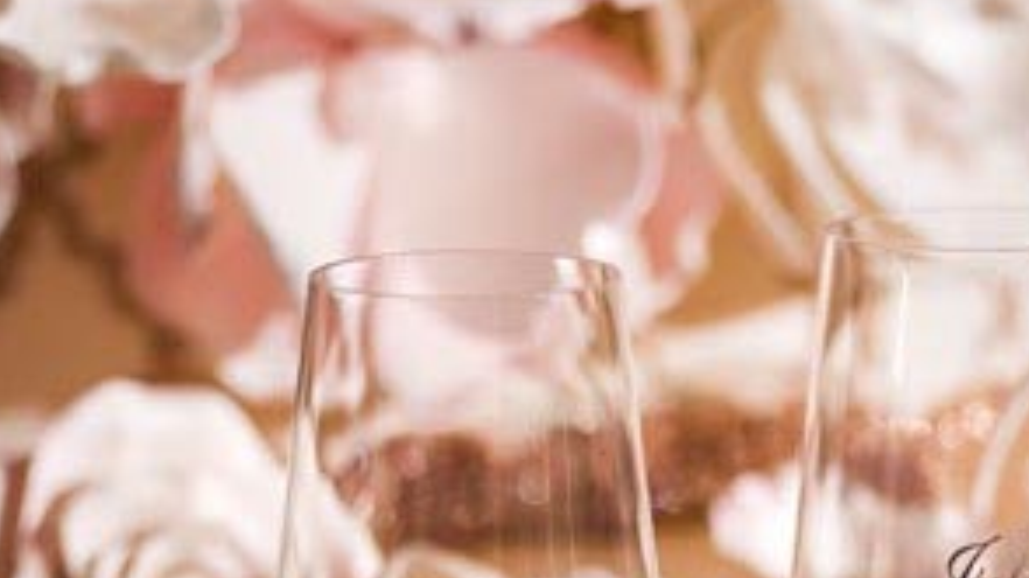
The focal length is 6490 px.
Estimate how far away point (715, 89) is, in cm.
94.3
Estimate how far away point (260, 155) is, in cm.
91.6
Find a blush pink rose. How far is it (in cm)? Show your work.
Pixel: (407, 117)
Edge pixels: (113, 117), (652, 82)
Size in the image = √((652 − 113)² + (117 − 82)²) = 540 px
Real size ≈ 7.7 cm
Distance from the camera = focal length × real size ÷ size in the image = 6490 × 7.7 ÷ 540 = 92.5 cm
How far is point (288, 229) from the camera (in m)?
0.916
